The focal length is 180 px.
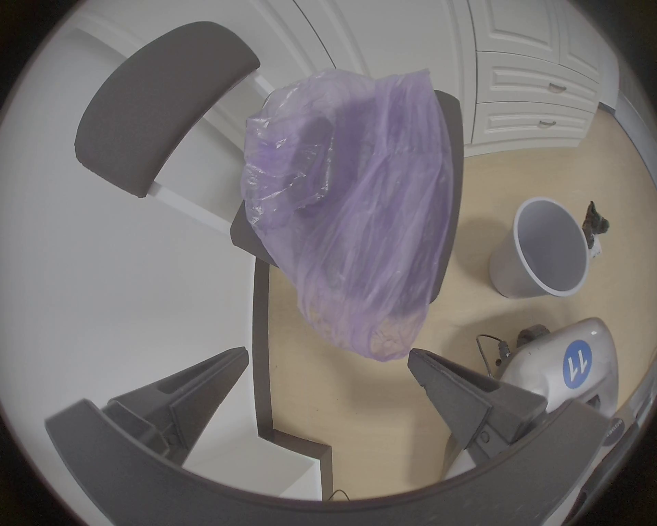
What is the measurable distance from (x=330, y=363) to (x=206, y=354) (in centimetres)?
43.4

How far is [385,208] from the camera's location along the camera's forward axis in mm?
137

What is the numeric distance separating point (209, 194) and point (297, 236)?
0.690m

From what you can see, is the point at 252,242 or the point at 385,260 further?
the point at 252,242

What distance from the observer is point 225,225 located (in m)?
0.341

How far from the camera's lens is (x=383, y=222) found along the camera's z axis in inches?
5.22

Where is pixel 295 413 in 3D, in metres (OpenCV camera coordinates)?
(-0.134, 0.609, 0.585)

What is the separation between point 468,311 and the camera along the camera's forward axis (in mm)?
444

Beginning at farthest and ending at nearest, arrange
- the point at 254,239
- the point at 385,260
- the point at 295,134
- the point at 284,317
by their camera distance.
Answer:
1. the point at 284,317
2. the point at 254,239
3. the point at 295,134
4. the point at 385,260

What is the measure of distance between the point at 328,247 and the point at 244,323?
670 mm

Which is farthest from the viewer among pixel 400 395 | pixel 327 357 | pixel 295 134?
pixel 327 357

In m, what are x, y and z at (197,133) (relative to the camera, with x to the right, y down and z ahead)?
(-0.502, -0.502, 0.487)

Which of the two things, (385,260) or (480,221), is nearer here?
(385,260)

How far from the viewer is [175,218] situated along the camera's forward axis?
0.469m

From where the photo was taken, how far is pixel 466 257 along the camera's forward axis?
490 millimetres

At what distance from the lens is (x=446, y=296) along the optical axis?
19.20 inches

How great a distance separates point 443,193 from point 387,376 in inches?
22.25

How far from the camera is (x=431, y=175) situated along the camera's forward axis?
0.139 m

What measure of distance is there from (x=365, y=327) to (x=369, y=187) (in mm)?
119

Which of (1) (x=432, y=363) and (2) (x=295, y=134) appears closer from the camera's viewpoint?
(1) (x=432, y=363)

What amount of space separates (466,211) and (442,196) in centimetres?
57.2

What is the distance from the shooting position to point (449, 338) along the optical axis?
1.473 ft

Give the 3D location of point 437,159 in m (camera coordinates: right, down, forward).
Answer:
(0.109, -0.105, 0.145)
